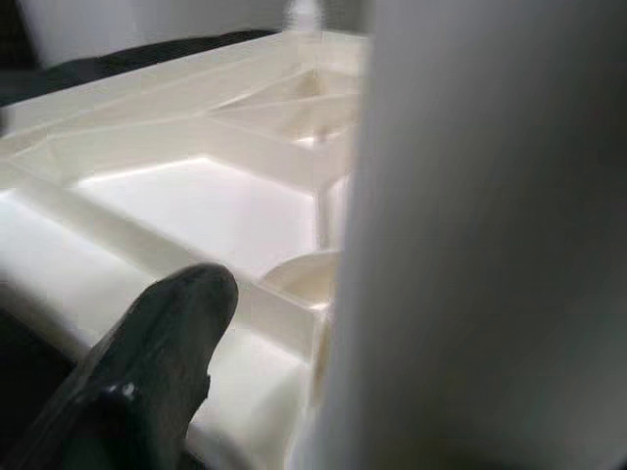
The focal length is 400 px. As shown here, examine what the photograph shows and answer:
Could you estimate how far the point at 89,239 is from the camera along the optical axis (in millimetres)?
176

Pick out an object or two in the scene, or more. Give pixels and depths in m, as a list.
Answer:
- leg (489, 246): 0.060 m

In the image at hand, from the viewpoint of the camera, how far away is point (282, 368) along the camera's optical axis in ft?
0.418

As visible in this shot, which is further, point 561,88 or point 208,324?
point 208,324

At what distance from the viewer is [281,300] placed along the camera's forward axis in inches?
5.14

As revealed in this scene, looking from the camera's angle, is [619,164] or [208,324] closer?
[619,164]

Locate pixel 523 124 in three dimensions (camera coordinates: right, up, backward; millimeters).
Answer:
(29, 14, -54)

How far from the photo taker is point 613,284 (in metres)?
0.058

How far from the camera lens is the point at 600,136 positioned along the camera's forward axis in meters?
0.051

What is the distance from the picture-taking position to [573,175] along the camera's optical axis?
0.055 metres

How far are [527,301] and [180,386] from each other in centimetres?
5.9

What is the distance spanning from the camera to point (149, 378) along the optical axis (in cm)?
6.1

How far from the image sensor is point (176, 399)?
0.220 feet

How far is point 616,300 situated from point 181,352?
0.070 m

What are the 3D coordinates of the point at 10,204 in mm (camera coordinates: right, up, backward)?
(-148, 13, -192)

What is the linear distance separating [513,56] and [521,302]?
1.40 inches

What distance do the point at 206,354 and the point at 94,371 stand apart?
25mm
